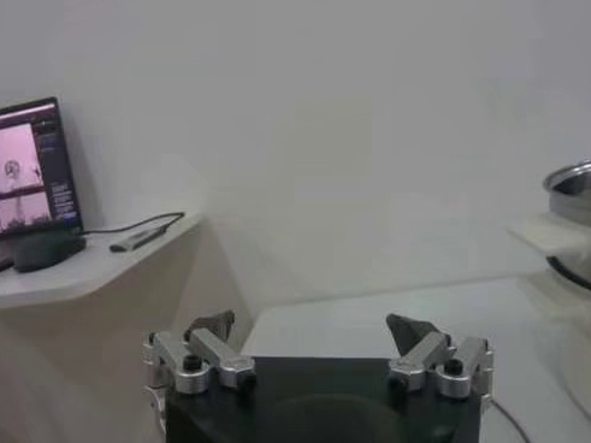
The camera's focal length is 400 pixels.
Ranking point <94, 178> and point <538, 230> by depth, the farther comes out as point <94, 178>.
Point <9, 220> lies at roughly 77.3 centimeters from the camera.
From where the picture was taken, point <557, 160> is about 63.4 centimeters away.
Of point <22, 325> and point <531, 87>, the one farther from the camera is point <22, 325>.
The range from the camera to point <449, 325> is 57.1 centimeters.
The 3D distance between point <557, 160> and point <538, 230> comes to 38.1 centimeters.
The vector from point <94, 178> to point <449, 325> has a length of 69.1 centimeters.
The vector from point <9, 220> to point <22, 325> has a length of 26.9 centimeters.
